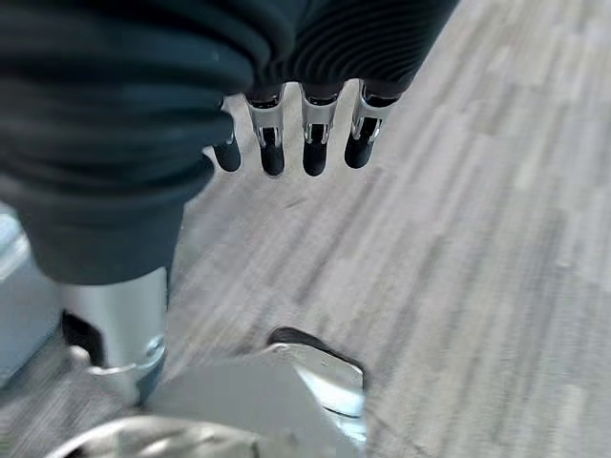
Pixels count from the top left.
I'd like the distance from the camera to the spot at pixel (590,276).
619 millimeters.
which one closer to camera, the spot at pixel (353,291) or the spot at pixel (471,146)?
The spot at pixel (353,291).
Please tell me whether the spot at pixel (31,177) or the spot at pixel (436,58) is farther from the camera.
The spot at pixel (436,58).
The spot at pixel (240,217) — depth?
625 millimeters.
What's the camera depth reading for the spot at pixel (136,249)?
66 millimeters.
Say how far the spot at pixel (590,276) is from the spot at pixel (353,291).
502 millimeters.
